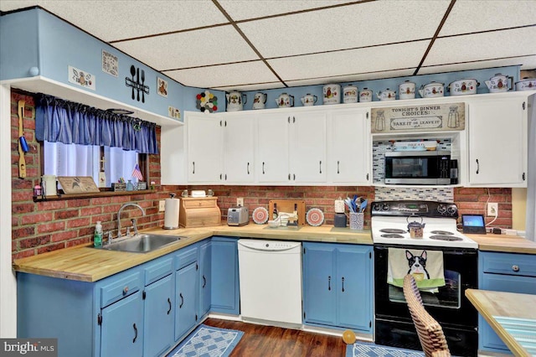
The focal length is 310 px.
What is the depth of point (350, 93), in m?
3.086
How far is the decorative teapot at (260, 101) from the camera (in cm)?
343.8
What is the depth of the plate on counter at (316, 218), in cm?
337.3
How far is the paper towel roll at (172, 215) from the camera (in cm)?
313.1
